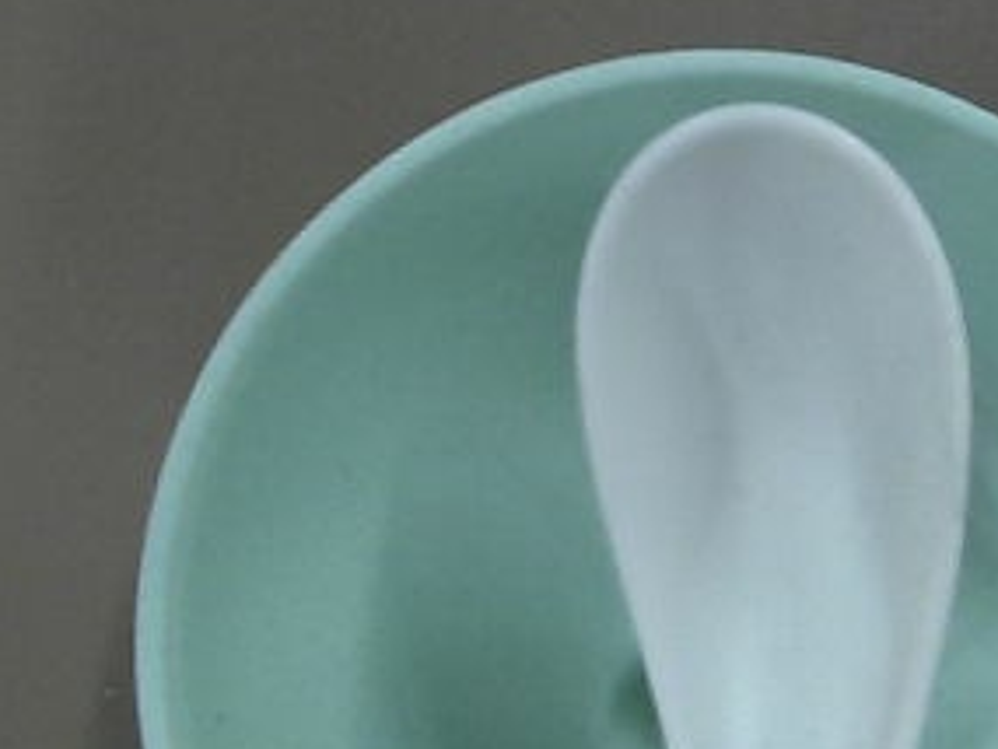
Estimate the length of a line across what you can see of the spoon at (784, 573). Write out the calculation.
Real size ≈ 3.4 cm
Endpoints: (618, 573), (957, 573)
Size in the image = 957 - 618 = 339 px
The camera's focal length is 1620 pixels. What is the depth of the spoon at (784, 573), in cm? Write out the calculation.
Distance from the camera = focal length × real size / size in the image = 1620 × 3.4 / 339 = 16.2 cm
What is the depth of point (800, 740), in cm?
15.5
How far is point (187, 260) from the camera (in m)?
0.25
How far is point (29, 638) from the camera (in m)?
0.24
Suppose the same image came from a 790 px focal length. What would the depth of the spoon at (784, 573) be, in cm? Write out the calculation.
Distance from the camera = focal length × real size / size in the image = 790 × 3.4 / 339 = 7.9 cm
